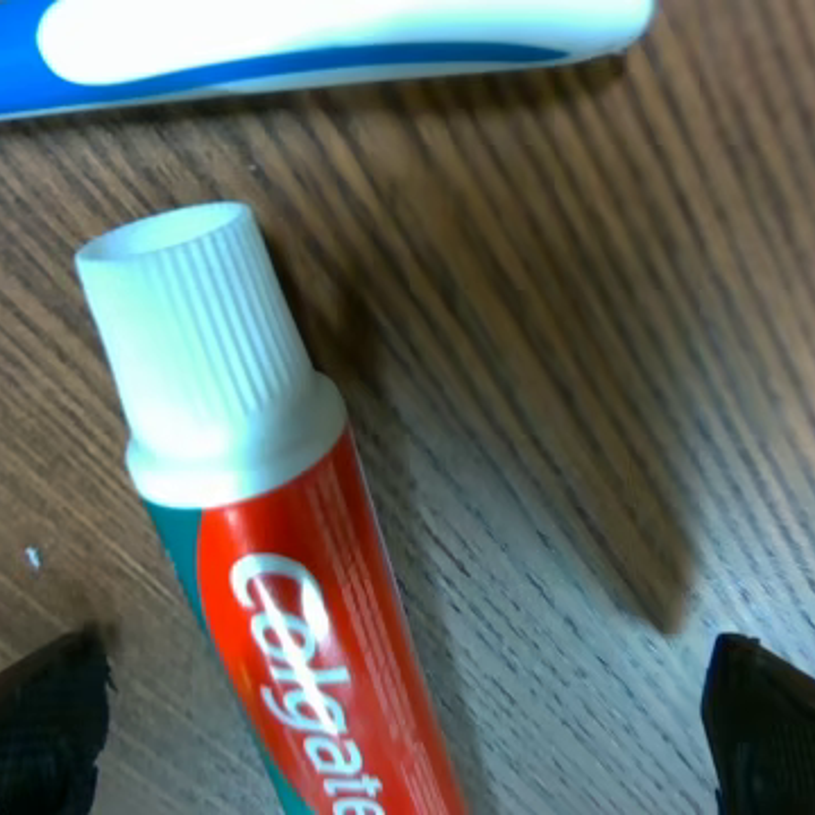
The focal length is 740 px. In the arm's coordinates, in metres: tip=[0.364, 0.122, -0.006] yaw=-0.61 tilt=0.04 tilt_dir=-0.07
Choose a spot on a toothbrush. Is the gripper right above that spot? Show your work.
Toothbrush: pixel (14, 57)
Where the gripper would land: (403, 669)
Gap right in the image ~ -0.031 m
Gap up in the image ~ 0.071 m
Image right, in the arm's axes = (cos(yaw), sin(yaw)) = (cos(-0.61), sin(-0.61)) = (0.820, -0.573)
Image up, in the arm's axes = (-sin(yaw), cos(yaw)) = (0.573, 0.820)
Move = gap right * image right + gap up * image up = -0.031 * (0.820, -0.573) + 0.071 * (0.573, 0.820) = (0.015, 0.076) m
Goal = tip + move = (0.364, 0.122) + (0.015, 0.076) = (0.379, 0.198) m
Length of the move = sqrt(0.015**2 + 0.076**2) = 0.077 m
Lined up (within 0.02 m)? 0.077 >= 0.02, so no
